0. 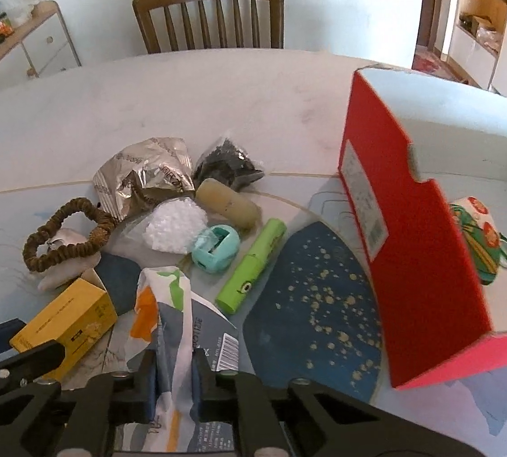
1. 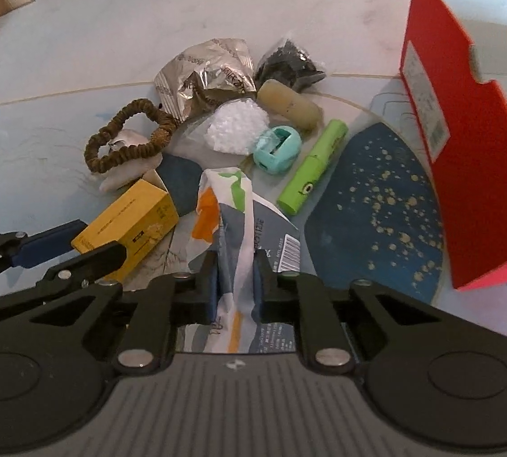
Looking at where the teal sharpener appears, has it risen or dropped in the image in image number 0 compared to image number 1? Dropped.
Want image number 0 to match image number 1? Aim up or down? Down.
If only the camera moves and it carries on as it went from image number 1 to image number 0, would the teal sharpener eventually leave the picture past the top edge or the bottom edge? The bottom edge.
